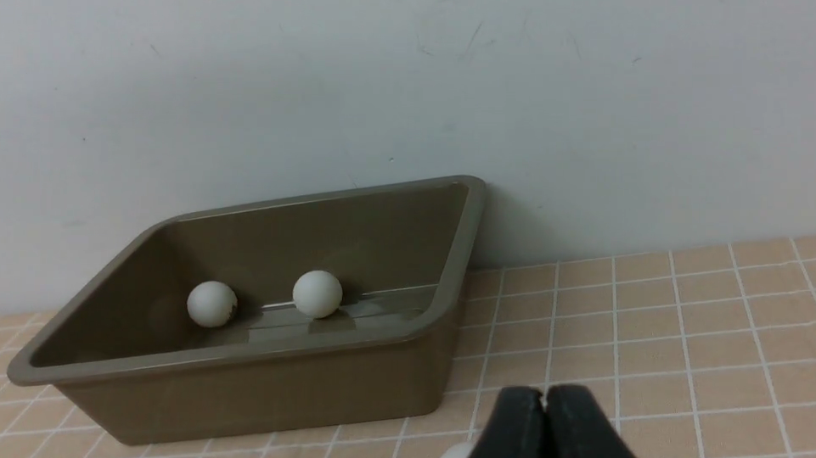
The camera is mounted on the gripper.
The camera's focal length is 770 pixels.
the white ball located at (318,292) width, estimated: 1.6 inches
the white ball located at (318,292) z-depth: 25.4 inches
